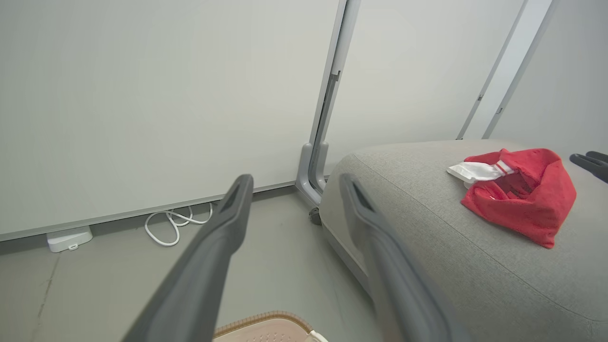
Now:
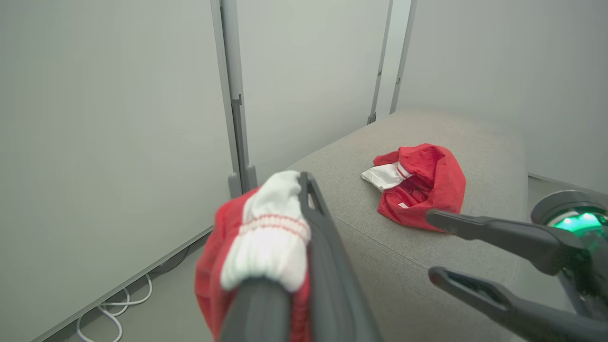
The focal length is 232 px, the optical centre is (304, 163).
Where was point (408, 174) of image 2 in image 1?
[510, 169]
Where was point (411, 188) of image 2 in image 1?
[506, 189]
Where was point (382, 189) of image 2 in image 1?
[472, 181]
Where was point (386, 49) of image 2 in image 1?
[494, 73]
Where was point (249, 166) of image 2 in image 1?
[323, 143]
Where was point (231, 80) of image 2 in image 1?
[337, 56]
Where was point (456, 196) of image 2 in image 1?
[563, 204]
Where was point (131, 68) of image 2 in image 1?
[266, 17]
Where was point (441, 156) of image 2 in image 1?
[555, 159]
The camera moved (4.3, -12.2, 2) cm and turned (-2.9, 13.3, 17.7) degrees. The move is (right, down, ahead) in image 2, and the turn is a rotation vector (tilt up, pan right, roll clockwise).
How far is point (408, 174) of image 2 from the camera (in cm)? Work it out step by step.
In image 1: (510, 169)
Lens distortion: small
With the camera's turn undone = (510, 169) rotated by (2.9, -13.3, -17.7) degrees = (422, 111)
Disparity in y = 111 - 174 = -63 px
Pixels from centre = 111 - 163 = -52 px
Depth = (focal length × move down - pixels from centre × move ahead) / disparity = (232 × (-12.2) - (-52) × 2) / (-63) = (-2830.4 - (-104)) / (-63) = -2726.4 / (-63) = 43.3 cm
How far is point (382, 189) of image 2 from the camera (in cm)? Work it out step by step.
In image 1: (472, 181)
Lens distortion: small
With the camera's turn undone = (472, 181) rotated by (2.9, -13.3, -17.7) degrees = (398, 130)
Disparity in y = 130 - 189 = -59 px
Pixels from centre = 130 - 163 = -33 px
Depth = (focal length × move down - pixels from centre × move ahead) / disparity = (232 × (-12.2) - (-33) × 2) / (-59) = (-2830.4 - (-66)) / (-59) = -2764.4 / (-59) = 46.9 cm
